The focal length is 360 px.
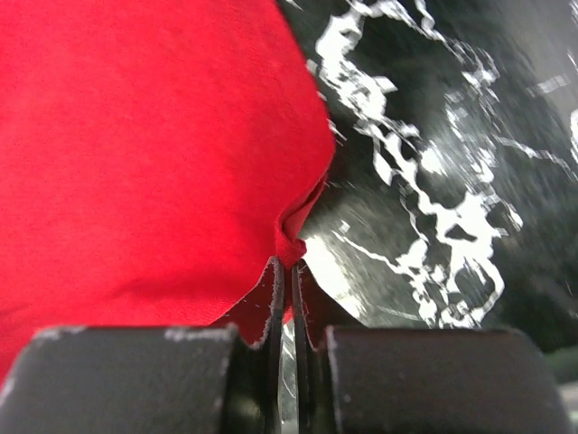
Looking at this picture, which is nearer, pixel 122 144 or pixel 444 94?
pixel 444 94

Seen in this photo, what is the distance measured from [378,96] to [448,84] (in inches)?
1.29

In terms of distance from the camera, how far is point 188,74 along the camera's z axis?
0.19 m

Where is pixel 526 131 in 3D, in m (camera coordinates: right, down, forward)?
(0.110, -0.042, 0.165)

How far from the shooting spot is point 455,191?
18.3 centimetres

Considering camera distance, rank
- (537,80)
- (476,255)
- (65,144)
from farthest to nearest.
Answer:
1. (65,144)
2. (476,255)
3. (537,80)

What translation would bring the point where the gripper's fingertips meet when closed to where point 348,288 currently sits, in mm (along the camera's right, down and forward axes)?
(36, 23, 71)

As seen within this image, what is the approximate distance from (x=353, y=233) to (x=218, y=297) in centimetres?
9.5

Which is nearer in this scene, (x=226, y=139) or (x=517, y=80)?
(x=517, y=80)

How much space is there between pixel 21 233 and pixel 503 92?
1.013 feet

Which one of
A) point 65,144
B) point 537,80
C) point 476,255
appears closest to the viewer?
point 537,80

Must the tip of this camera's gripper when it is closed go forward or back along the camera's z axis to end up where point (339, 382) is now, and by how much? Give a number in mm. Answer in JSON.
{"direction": "back", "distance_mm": 117}

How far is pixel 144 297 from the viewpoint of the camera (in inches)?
9.43

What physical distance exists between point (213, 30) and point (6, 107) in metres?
0.14

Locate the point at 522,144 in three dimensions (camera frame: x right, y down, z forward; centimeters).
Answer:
(11.0, -3.7, 16.8)

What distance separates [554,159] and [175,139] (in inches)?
7.68

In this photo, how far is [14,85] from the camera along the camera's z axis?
208 millimetres

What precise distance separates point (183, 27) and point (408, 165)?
13.6cm

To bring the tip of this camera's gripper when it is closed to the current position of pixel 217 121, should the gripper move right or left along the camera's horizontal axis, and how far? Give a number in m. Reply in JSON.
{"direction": "left", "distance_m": 0.040}

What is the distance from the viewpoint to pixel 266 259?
0.21m

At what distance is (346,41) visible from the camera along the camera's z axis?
173 millimetres

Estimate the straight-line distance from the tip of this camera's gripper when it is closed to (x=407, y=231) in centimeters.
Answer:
8.3

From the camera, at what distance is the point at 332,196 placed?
0.20 m

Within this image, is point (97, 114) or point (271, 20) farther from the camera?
point (97, 114)

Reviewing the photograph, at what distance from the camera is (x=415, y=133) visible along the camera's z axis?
0.587 ft

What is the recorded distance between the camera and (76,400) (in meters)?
0.03

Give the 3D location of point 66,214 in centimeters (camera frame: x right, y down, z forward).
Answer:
(-15.0, -0.4, 23.3)
